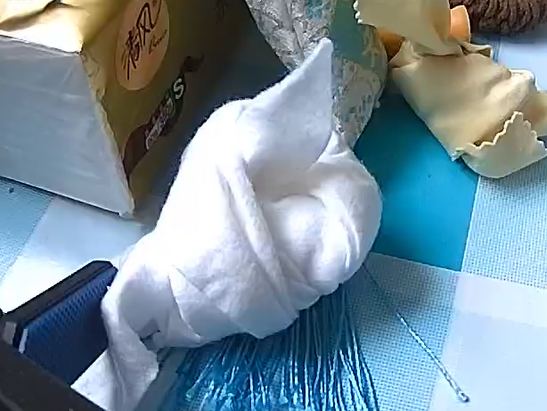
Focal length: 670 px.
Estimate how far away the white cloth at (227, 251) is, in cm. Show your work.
Physical size ≈ 3.6 cm
Edge pixels: (177, 175), (278, 330)
Apparent size = √((278 − 177)² + (330 − 175)²) = 185 px
Distance = focal length × physical size ÷ apparent size = 670 × 3.6 ÷ 185 = 13.0 cm
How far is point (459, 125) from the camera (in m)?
0.176
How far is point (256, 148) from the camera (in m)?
0.124
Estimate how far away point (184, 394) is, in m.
0.138
